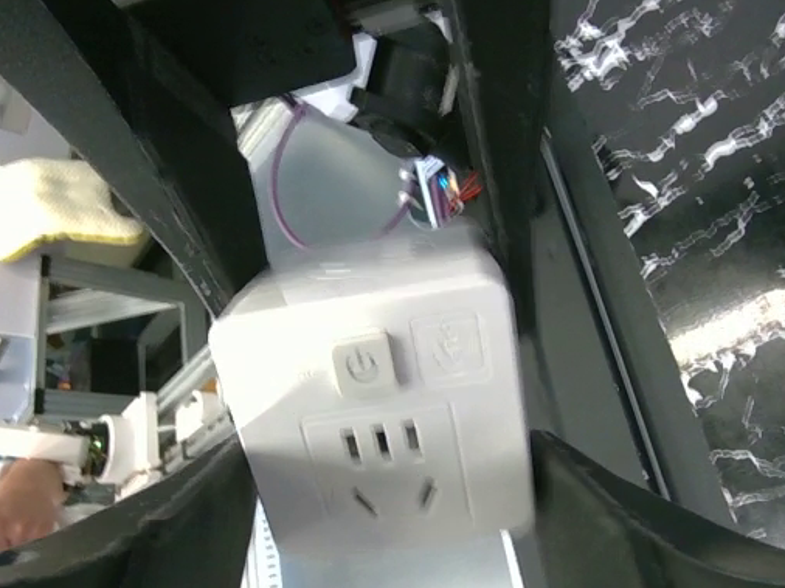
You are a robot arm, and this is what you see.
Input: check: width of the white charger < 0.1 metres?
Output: yes
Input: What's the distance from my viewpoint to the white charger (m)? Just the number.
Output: 0.114
